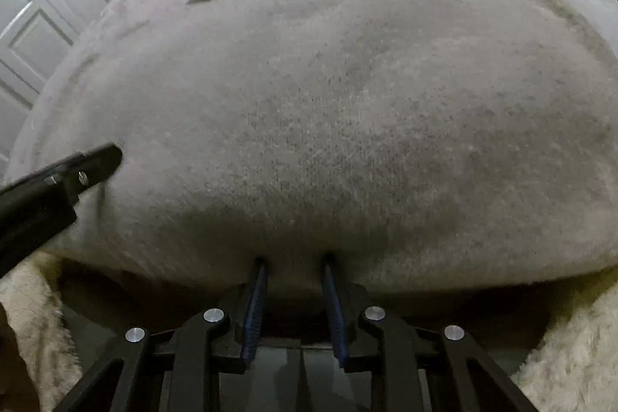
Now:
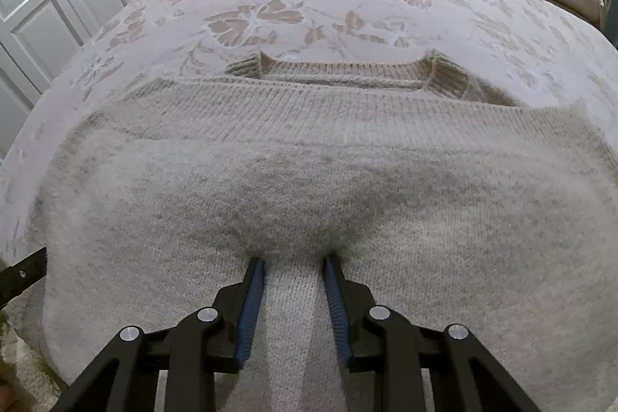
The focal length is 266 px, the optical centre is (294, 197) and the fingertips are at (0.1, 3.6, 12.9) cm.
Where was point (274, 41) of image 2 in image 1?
out of view
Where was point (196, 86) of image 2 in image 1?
[167, 19]
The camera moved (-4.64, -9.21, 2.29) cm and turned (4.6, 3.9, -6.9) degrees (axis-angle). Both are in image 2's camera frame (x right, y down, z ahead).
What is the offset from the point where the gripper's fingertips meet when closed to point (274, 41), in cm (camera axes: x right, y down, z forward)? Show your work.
Same point in image 1: out of view, so can't triangulate
Depth by eye ≈ 23.3 cm
Right of the camera ≈ -2.0 cm
Down from the camera ≈ -15.6 cm
From the fingertips = (right, down, depth) - fingertips = (-2.0, -15.6, 23.3) - (0.1, 3.6, 12.9) = (-2.1, -19.2, 10.4) cm
Would the fingertips close on that exact spot? no
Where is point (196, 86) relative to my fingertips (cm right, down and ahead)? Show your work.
Same point in image 1: (167, 19)
Lens distortion: too large to triangulate
Depth by eye ≈ 18.0 cm
Right of the camera ≈ -7.5 cm
Down from the camera ≈ -8.4 cm
From the fingertips = (right, down, depth) - fingertips = (-7.5, -8.4, 18.0) - (0.1, 3.6, 12.9) = (-7.6, -12.0, 5.1) cm
Would the fingertips close on that exact spot? no
